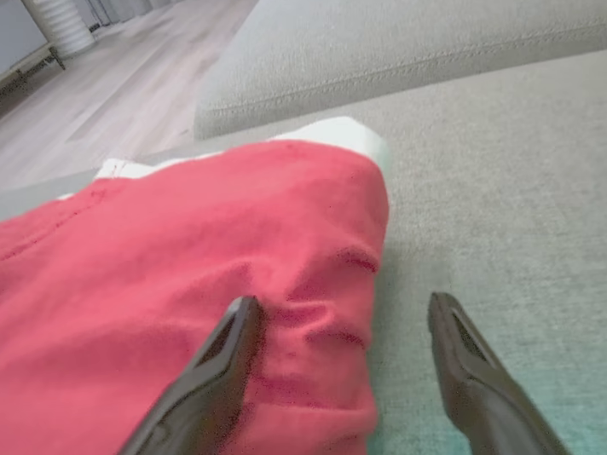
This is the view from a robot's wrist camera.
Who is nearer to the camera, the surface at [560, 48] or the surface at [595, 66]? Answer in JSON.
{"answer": "surface at [595, 66]"}
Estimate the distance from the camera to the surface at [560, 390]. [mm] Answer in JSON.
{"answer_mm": 104}
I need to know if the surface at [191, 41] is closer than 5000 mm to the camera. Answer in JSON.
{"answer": true}
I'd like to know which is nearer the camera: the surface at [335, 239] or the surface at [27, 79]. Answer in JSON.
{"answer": "surface at [335, 239]"}
